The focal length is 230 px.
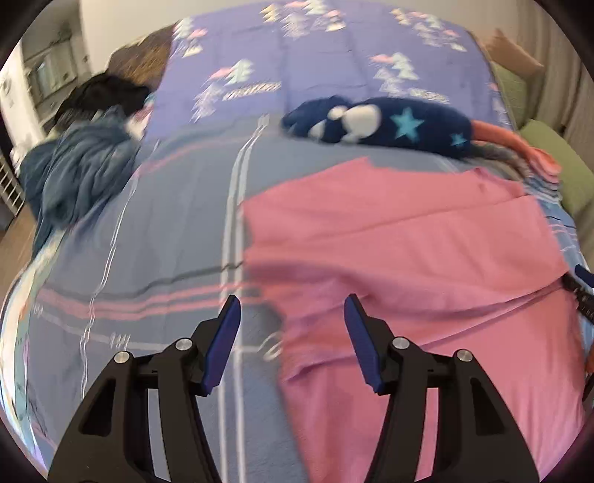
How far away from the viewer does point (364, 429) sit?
0.331 ft

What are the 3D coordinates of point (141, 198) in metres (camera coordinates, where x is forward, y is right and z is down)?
(0.372, -0.302, -0.086)

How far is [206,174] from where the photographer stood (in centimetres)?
31.7

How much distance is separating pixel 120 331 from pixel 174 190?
23.2 centimetres

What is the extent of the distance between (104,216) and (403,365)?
621 mm

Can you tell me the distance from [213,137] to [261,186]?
288 millimetres

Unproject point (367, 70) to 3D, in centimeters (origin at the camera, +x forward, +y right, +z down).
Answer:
(55.7, 23.5, -55.4)

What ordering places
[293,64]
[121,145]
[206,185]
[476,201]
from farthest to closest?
[293,64] > [121,145] > [206,185] > [476,201]

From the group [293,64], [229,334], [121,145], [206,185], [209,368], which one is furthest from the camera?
[293,64]

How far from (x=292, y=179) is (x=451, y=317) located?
0.220m

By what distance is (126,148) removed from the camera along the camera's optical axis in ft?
1.574

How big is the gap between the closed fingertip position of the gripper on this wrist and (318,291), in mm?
37

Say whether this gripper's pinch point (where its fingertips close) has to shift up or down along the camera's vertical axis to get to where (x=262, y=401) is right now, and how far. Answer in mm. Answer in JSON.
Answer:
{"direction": "down", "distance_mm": 72}

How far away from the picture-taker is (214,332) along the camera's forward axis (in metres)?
0.085

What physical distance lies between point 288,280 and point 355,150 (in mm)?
253

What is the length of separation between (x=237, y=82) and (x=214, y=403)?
796mm

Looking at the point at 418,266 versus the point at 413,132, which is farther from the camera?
the point at 413,132

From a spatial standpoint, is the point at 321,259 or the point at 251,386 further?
the point at 321,259

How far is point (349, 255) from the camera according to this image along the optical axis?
7.05 inches

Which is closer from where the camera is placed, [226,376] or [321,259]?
[226,376]

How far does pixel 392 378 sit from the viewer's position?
6.2 centimetres

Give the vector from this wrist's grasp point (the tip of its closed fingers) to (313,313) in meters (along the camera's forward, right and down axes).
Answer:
(0.022, 0.013, 0.015)

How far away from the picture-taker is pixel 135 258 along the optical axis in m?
0.295

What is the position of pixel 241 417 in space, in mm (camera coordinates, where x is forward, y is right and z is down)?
(118, -36, 119)

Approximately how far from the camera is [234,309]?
0.108 m

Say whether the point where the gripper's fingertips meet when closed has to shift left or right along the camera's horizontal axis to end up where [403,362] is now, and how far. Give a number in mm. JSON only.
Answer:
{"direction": "right", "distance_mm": 38}

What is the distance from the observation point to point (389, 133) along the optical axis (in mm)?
327
